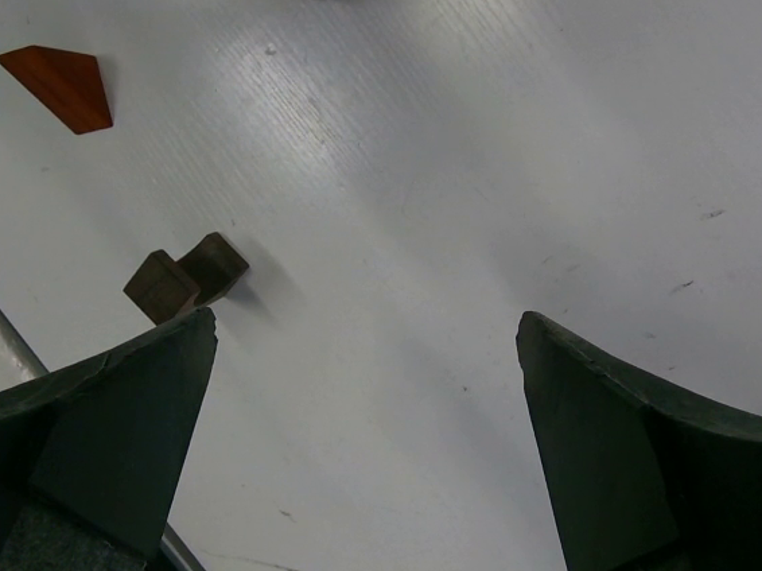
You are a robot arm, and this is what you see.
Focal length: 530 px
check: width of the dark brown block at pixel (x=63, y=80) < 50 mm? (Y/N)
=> Y.
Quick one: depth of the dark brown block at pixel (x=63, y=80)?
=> 292 mm.
